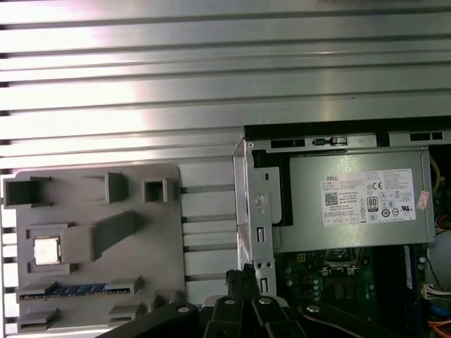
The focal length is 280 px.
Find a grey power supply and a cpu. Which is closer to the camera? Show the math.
Grey power supply: at (352, 204), depth ≈ 22.7 cm
Cpu: at (46, 251), depth ≈ 35.5 cm
Depths: 22.7 < 35.5
Closer: grey power supply
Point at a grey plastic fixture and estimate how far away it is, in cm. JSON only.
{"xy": [151, 233], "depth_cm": 37.3}
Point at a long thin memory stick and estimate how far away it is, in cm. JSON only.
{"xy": [78, 289], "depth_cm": 35.6}
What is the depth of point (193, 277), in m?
0.379
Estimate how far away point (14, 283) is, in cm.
37.3
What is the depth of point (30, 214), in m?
0.369
